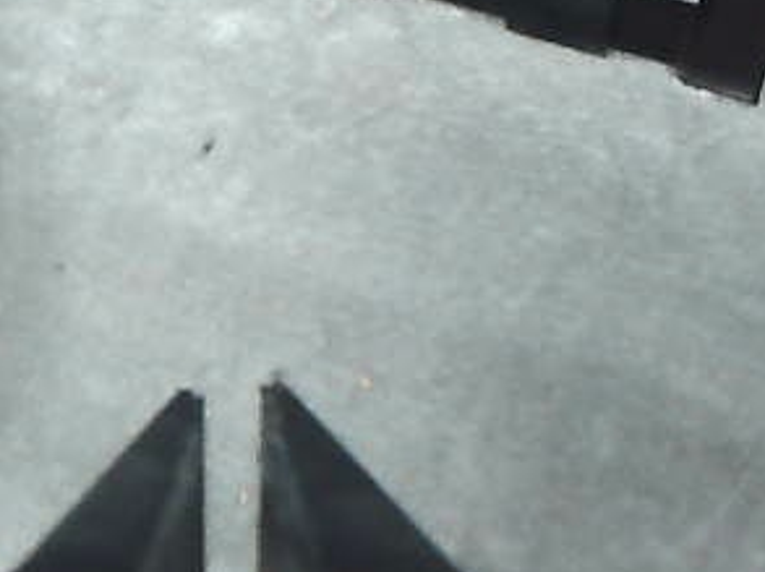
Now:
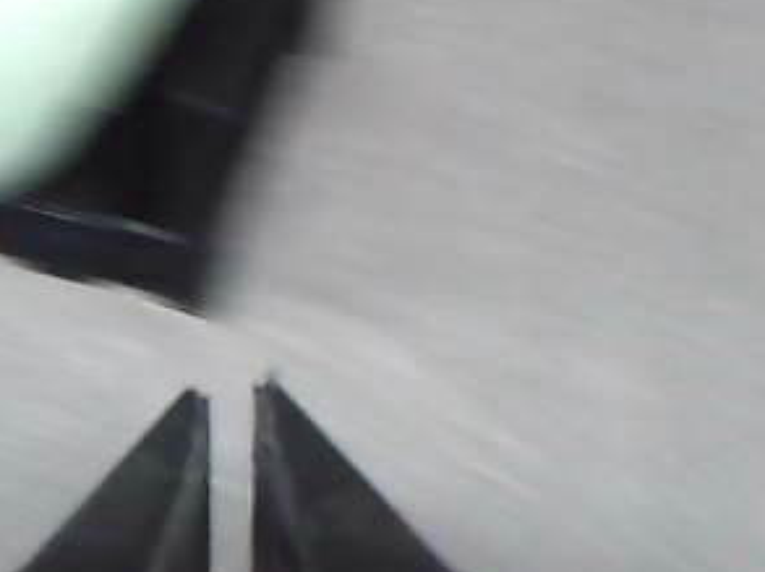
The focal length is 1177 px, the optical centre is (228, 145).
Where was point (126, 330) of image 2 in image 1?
[652, 116]
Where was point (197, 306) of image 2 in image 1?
[748, 91]
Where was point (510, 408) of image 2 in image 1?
out of view
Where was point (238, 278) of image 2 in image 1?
out of view
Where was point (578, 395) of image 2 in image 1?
out of view
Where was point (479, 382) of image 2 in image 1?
out of view
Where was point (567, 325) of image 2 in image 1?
out of view
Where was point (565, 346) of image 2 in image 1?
out of view
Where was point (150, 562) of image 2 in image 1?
on the gripper
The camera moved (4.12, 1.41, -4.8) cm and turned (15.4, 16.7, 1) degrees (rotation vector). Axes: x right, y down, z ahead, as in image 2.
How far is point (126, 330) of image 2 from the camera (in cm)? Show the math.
In image 1: (652, 116)
Lens distortion: small
Without the rotation = (652, 116) rotated by (-15.4, -16.7, -1) degrees = (299, 428)
Disparity in x = 299 - 126 = 173 px
Pixels from centre = 299 - 228 = 71 px
Depth = (focal length * move right - pixels from centre * move ahead) / disparity = (1177 * 4.12 - 71 * (-4.8)) / 173 = (4849.24 - (-340.8)) / 173 = 5190.04 / 173 = 30.0 cm
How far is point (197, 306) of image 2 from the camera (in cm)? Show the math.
In image 1: (748, 91)
Lens distortion: small
Without the rotation = (748, 91) rotated by (-15.4, -16.7, -1) degrees = (382, 400)
Disparity in x = 382 - 197 = 185 px
Pixels from centre = 382 - 228 = 154 px
Depth = (focal length * move right - pixels from centre * move ahead) / disparity = (1177 * 4.12 - 154 * (-4.8)) / 185 = (4849.24 - (-739.2)) / 185 = 5588.44 / 185 = 30.2 cm
